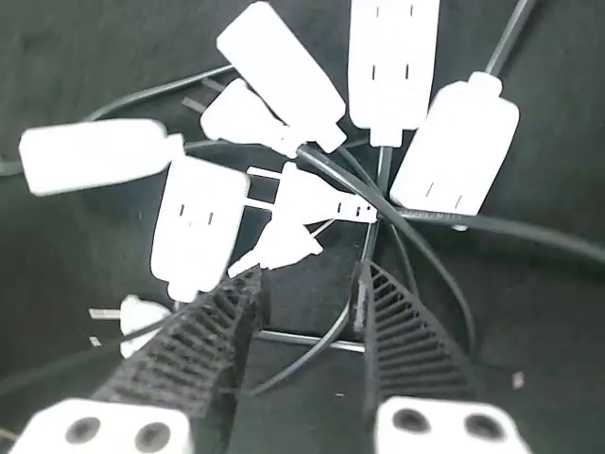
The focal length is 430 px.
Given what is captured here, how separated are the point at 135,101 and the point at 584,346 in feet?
0.695

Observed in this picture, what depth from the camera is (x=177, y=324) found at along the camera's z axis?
0.334 feet

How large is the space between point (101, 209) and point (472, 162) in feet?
0.509

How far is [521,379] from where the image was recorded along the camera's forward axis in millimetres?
178

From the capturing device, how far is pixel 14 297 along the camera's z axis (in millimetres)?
202

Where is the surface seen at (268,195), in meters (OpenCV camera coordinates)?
(-0.012, -0.011, 0.182)

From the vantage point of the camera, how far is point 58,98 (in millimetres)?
188

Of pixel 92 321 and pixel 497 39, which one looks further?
pixel 92 321

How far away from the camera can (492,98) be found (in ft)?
0.500

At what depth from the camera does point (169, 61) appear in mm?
181

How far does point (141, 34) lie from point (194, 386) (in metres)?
0.153

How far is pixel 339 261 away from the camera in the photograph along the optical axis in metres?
0.182

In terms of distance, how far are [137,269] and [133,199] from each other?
0.031 metres

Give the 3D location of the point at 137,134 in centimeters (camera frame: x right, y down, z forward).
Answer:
(-5.9, -3.2, 16.0)

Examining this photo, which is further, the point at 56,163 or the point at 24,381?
the point at 24,381

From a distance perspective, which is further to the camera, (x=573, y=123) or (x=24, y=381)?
(x=24, y=381)

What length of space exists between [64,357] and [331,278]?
0.131m

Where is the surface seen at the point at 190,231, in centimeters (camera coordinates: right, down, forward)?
(-4.2, 0.4, 17.0)

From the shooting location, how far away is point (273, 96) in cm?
15.5

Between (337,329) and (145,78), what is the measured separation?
0.134m

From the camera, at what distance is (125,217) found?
19.1 cm
